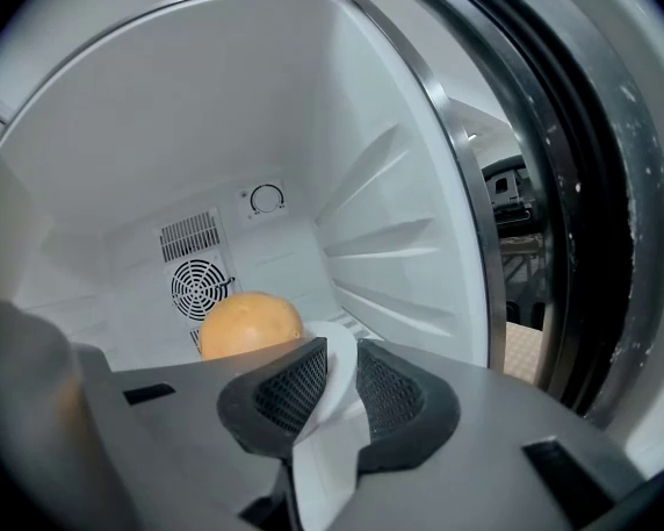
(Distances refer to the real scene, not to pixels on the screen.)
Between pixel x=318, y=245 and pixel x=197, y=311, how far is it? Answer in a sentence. It comes to 19.1 centimetres.
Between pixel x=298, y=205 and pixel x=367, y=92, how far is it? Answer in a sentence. It comes to 18.8 centimetres.
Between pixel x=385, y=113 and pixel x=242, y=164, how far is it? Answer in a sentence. It comes to 18.6 centimetres.
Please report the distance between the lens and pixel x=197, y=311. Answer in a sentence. I'd estimate 20.3 centimetres.
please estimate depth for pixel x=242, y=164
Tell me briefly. Looks like 18.0 centimetres.
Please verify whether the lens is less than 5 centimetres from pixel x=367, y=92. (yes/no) No.
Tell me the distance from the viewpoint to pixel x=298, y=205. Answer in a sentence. Pixel x=298, y=205 sits about 24.0 centimetres away.
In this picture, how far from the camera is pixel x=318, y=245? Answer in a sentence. It's 24.4 centimetres away.
